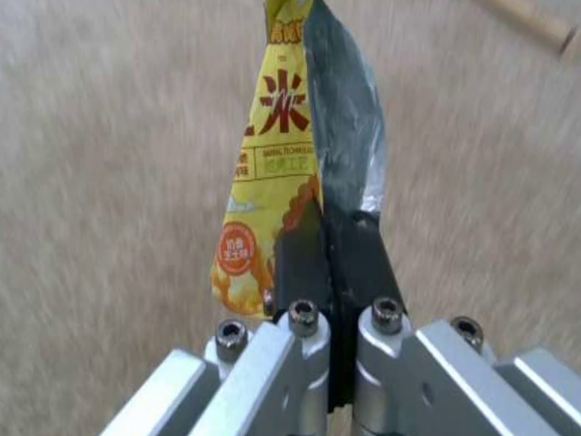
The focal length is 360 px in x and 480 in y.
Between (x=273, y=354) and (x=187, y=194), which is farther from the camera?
(x=187, y=194)

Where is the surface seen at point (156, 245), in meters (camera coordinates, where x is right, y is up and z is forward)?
(-0.097, -0.015, 0.259)

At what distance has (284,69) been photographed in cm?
12.9

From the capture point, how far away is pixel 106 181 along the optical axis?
281 millimetres

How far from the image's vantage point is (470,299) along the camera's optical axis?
0.851ft

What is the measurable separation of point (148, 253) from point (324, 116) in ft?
0.566

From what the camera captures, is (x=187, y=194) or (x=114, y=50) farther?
(x=114, y=50)

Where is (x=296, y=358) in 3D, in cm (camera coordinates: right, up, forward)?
(0.1, -2.3, 8.0)

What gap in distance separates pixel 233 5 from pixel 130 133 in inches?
6.72

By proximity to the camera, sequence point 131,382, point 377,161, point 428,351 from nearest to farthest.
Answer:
1. point 428,351
2. point 377,161
3. point 131,382

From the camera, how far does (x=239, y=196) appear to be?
13.9 cm

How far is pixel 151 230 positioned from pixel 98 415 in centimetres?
9.8

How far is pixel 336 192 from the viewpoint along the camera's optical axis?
13.4 cm

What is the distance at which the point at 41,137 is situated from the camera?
29.5 centimetres

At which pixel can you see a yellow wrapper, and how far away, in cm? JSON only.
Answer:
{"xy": [270, 179], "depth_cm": 13.5}

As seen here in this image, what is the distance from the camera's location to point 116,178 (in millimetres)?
282

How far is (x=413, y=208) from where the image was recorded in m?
0.292

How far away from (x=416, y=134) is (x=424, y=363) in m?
0.282
